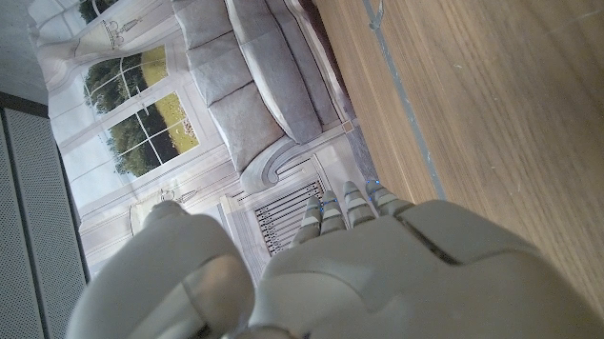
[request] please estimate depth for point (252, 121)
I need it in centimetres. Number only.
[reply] 59.4
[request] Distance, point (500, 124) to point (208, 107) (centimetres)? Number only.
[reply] 60.9
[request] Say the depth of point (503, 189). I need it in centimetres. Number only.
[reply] 18.0
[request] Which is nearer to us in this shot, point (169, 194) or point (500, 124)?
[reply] point (500, 124)
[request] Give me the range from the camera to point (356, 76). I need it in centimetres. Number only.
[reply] 46.3
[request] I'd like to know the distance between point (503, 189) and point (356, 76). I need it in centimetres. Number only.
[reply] 34.9
